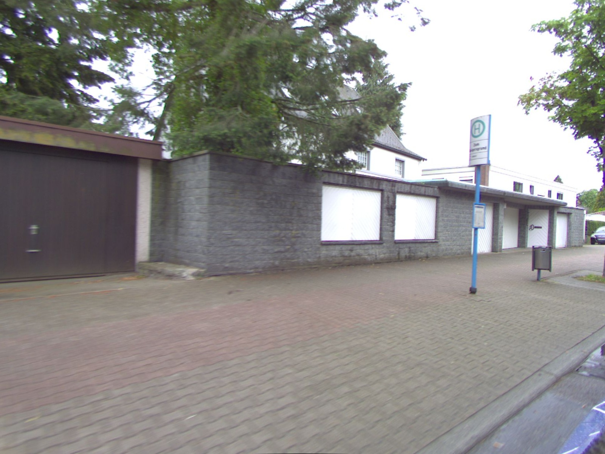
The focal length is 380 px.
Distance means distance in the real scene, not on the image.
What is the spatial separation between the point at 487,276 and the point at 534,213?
14066mm

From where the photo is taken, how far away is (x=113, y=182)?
7.84 meters

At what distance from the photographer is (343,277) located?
26.3ft

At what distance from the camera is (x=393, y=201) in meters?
11.1

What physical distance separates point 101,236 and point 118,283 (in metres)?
1.59

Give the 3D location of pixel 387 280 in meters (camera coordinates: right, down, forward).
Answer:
(1.83, 1.10, 8.07)

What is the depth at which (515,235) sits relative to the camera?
19.9m

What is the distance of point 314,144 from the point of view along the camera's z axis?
8.05 m

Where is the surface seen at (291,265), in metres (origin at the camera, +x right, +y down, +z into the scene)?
(-0.26, 0.85, 8.65)

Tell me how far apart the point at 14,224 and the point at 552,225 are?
2328 cm

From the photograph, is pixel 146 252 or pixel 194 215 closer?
pixel 194 215

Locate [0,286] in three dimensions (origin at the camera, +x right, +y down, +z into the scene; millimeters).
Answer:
(-5257, 990, 6571)

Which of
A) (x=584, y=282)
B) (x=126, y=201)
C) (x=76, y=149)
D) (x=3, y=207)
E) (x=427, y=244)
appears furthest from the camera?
(x=427, y=244)

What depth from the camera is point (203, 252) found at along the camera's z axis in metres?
7.39

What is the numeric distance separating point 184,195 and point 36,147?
108 inches

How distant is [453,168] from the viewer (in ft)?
119

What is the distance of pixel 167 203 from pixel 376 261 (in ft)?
18.8

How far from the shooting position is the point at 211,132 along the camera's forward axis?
683cm

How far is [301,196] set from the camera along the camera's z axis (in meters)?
8.84

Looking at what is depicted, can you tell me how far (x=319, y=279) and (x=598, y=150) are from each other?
29.2ft

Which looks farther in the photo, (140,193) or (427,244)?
(427,244)

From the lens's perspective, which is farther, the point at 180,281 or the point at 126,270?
the point at 126,270

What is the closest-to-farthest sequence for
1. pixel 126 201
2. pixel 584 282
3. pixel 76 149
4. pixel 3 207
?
pixel 3 207 → pixel 76 149 → pixel 126 201 → pixel 584 282
